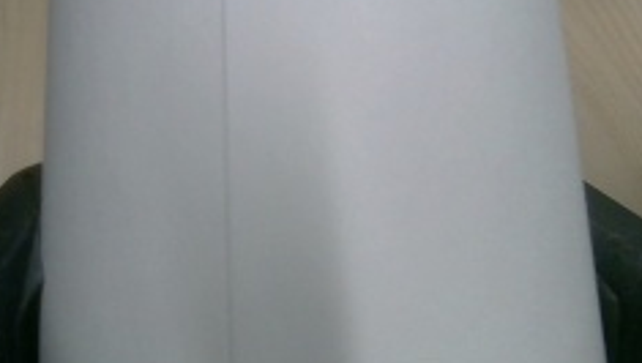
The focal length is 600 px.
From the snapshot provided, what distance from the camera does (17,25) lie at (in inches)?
9.43

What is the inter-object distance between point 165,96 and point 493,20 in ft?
0.12

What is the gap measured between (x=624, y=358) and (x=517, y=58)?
0.04 meters

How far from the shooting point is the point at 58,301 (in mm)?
65

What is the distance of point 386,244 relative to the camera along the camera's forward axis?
60 mm

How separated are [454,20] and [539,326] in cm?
3.3

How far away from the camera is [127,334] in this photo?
0.06m

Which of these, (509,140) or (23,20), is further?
(23,20)

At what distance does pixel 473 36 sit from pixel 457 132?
0.036 feet

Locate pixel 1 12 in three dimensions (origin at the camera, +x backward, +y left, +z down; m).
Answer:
(-0.241, 0.140, -0.075)

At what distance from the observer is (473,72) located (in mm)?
65

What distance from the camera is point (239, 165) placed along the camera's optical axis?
0.194 feet

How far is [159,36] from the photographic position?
61 millimetres

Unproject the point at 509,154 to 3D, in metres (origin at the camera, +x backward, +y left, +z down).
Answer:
(-0.066, -0.020, -0.003)

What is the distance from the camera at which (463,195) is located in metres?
0.06

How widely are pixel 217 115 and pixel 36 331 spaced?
0.04 m

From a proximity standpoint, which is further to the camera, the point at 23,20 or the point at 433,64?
the point at 23,20

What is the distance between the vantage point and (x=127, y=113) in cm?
6.1

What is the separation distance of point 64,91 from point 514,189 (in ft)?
0.17

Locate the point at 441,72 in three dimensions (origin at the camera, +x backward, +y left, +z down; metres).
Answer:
(-0.063, -0.012, -0.011)

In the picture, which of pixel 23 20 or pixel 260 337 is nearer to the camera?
pixel 260 337
